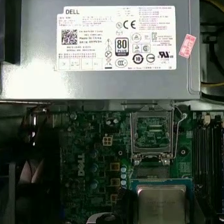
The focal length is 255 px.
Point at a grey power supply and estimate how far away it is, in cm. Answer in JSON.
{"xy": [96, 38], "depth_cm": 16.6}
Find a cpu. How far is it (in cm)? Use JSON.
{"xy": [162, 212], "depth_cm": 14.9}
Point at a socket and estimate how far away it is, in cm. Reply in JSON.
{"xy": [152, 131], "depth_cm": 30.6}
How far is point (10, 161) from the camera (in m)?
0.16
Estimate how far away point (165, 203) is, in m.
0.15
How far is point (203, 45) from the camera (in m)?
0.32
